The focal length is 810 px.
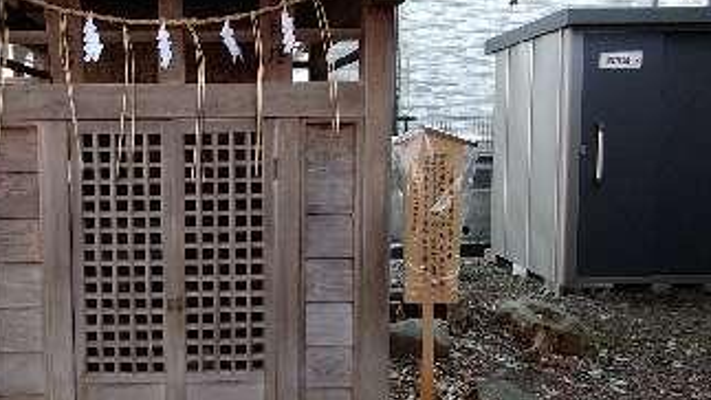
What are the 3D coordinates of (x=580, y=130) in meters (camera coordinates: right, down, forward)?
(2.34, -0.75, 9.13)

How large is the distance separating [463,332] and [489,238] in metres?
4.75

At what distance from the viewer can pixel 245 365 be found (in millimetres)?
4299

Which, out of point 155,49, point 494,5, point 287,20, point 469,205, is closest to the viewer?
point 287,20

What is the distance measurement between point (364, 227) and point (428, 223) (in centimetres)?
155

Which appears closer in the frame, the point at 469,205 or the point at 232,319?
the point at 232,319

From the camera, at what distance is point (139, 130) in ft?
13.2

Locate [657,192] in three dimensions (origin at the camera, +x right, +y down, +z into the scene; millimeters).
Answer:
(3185, -95, 9406)

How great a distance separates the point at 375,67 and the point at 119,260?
165 cm

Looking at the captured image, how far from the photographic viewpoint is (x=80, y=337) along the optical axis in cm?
406

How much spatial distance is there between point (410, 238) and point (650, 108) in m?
4.61

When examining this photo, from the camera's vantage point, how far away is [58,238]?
3960mm

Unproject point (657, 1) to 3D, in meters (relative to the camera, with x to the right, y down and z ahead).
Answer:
(5.99, -4.05, 17.51)

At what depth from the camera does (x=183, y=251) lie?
4153 mm

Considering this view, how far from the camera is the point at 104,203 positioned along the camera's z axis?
407 centimetres

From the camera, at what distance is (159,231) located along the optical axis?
4140 millimetres

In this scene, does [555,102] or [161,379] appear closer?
[161,379]

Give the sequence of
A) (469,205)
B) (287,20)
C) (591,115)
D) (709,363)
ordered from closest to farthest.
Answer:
(287,20)
(709,363)
(591,115)
(469,205)

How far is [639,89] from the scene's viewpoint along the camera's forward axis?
364 inches

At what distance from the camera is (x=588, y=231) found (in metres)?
9.33

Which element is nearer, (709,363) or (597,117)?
(709,363)

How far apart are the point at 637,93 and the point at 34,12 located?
673cm

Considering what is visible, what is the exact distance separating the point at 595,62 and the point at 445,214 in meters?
4.17
